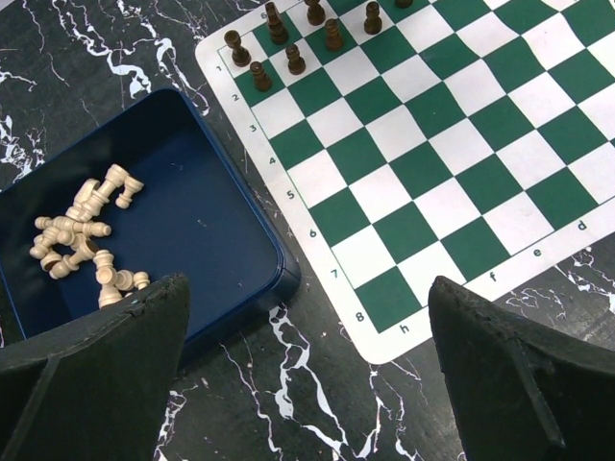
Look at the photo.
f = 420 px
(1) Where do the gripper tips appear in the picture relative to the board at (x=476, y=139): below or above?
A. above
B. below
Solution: B
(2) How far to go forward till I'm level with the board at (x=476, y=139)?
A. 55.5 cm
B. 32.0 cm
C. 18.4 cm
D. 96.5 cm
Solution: C
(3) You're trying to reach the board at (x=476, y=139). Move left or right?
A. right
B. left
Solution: A
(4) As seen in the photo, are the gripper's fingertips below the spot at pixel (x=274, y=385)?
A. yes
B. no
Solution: B
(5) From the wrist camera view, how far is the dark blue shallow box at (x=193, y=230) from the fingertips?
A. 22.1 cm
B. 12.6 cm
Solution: A
